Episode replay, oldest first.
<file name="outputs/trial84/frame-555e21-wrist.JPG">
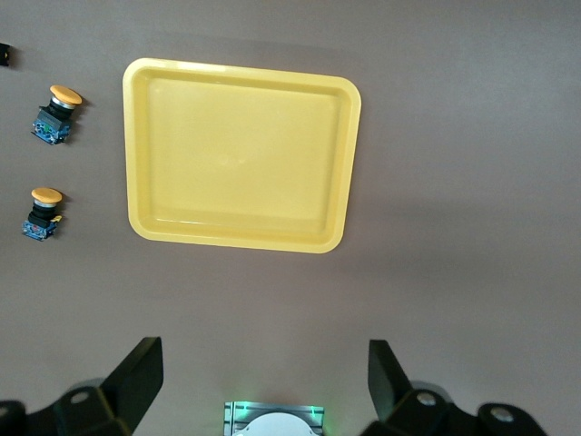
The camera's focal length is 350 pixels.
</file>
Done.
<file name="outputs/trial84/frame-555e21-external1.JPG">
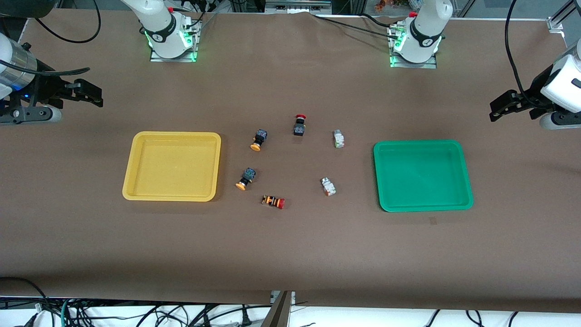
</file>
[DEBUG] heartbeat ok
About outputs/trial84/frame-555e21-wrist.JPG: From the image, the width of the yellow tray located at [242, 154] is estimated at 33 centimeters.
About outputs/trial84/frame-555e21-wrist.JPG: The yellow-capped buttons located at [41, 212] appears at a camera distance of 53 centimeters.
